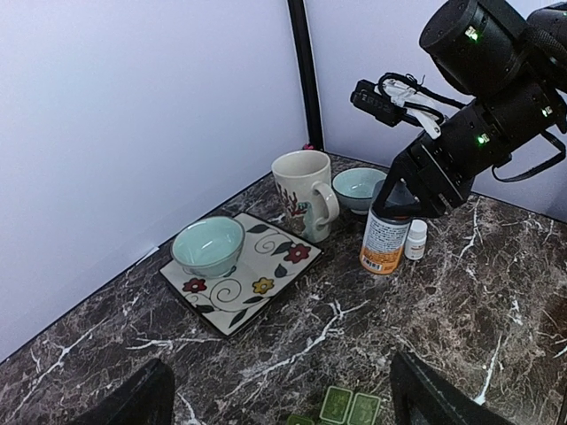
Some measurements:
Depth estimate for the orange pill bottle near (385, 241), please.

About 32.1 cm.

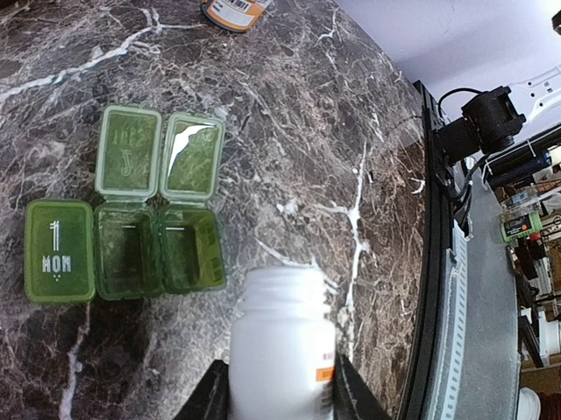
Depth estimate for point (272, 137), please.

About 21.7 cm.

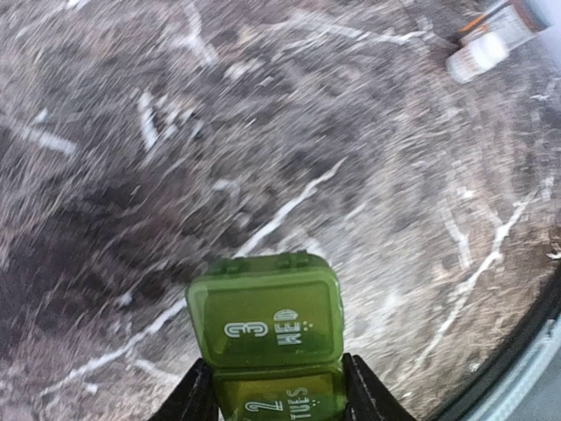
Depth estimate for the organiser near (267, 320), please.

About 7.3 cm.

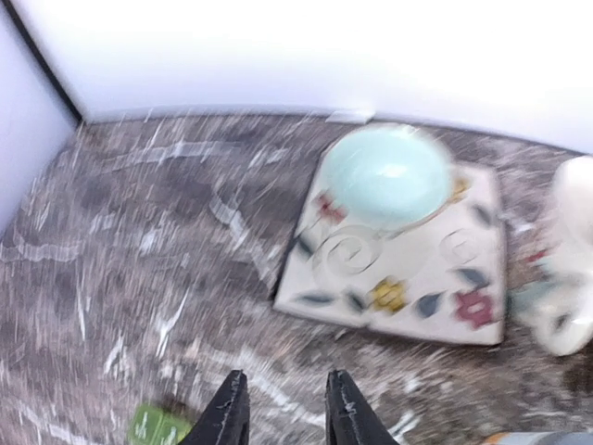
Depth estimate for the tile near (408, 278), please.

About 27.3 cm.

